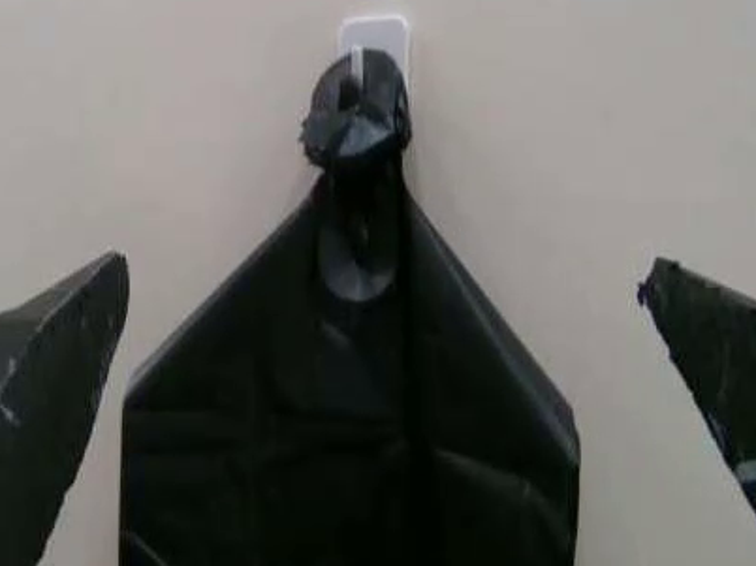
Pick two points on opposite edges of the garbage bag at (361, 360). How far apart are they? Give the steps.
Physical span: about 24.2 cm
Opposite edges: (153, 357), (536, 363)
Span in the image = sqrt((536 - 153)^2 + (363 - 357)^2) = 383 px
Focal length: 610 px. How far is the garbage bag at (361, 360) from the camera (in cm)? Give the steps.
Depth = focal length * physical span / span in the image = 610 * 24.2 / 383 = 38.5 cm
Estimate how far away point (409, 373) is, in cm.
38.5
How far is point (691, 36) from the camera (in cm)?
35.0
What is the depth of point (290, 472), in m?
0.408
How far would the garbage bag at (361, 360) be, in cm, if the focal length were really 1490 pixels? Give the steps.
Depth = focal length * physical span / span in the image = 1490 * 24.2 / 383 = 94.1 cm
